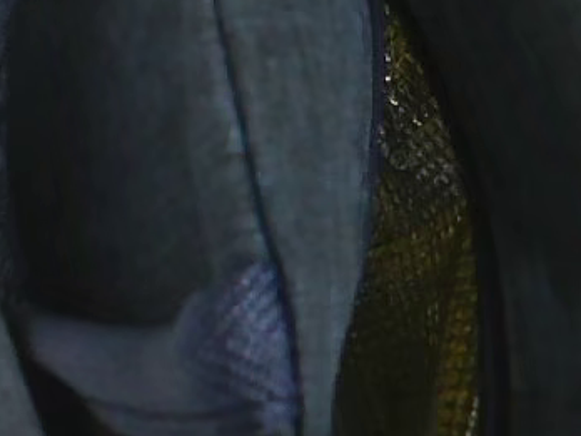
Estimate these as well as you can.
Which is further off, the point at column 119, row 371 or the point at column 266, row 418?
point at column 119, row 371

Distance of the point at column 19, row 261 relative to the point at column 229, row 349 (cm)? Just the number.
8.0

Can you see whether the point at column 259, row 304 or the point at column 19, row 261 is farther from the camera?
point at column 19, row 261

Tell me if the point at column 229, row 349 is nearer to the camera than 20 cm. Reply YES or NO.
YES

